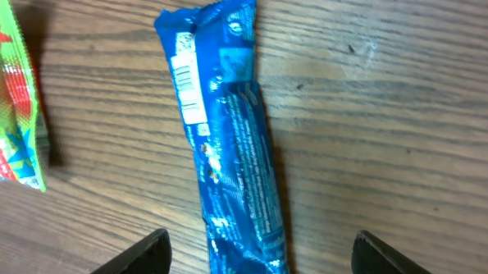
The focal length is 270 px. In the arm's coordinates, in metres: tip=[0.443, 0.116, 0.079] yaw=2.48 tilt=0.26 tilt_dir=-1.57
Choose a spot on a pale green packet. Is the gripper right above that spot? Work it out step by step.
Pale green packet: at (22, 126)
Where the gripper would land: (279, 174)
Gap right in the picture: about -0.182 m
Gap up in the picture: about 0.026 m
Picture right, in the arm's axes = (cos(yaw), sin(yaw)) = (cos(2.48), sin(2.48)) = (-0.789, 0.614)
Picture up, in the arm's axes = (-sin(yaw), cos(yaw)) = (-0.614, -0.789)
Move = gap right * picture right + gap up * picture up = -0.182 * (-0.789, 0.614) + 0.026 * (-0.614, -0.789) = (0.128, -0.132) m
New position = tip + move = (0.443, 0.116) + (0.128, -0.132) = (0.571, -0.016) m
Length of the move = sqrt(0.128^2 + (-0.132)^2) = 0.184 m
Lined up (within 0.02 m)? 0.184 >= 0.02, so no
